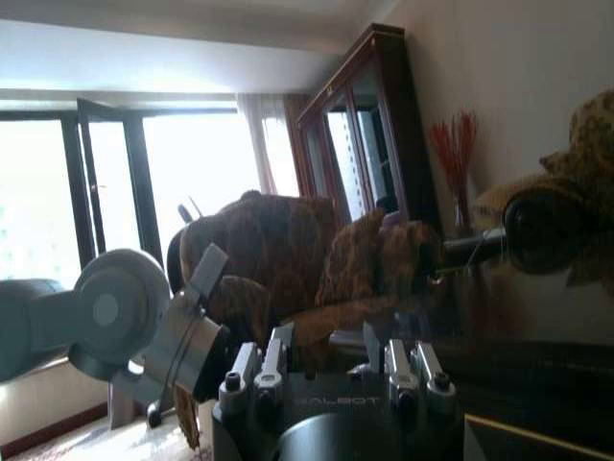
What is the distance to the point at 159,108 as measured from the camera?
369.0cm

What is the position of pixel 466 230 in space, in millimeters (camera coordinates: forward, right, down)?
(2491, 1253, -26)

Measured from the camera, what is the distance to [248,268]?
1.679 meters

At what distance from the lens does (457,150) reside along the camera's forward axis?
2.595 meters

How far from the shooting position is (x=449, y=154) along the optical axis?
2.587 meters

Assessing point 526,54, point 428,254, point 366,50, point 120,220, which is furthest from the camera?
point 120,220

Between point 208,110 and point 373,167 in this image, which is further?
point 208,110

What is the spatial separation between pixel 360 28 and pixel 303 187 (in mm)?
1559

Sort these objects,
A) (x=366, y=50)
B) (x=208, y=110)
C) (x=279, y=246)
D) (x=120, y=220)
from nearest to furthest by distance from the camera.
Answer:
1. (x=279, y=246)
2. (x=366, y=50)
3. (x=120, y=220)
4. (x=208, y=110)

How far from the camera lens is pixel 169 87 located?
3386mm

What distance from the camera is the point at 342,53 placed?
140.11 inches

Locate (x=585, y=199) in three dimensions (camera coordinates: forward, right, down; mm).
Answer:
(1373, 1220, -119)

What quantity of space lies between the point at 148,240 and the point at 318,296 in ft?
8.401

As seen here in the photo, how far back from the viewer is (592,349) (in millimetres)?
376

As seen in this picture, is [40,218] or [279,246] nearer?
[279,246]

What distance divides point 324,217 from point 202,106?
8.673 feet

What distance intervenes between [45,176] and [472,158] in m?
4.090

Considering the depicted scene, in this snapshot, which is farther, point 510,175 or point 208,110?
point 208,110

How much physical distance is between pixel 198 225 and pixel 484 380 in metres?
1.463

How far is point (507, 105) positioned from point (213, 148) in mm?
3175

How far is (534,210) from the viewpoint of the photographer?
1.453 m

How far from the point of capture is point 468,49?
2.537 m

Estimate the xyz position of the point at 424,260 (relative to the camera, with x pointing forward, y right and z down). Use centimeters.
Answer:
(143.4, 52.6, 8.7)
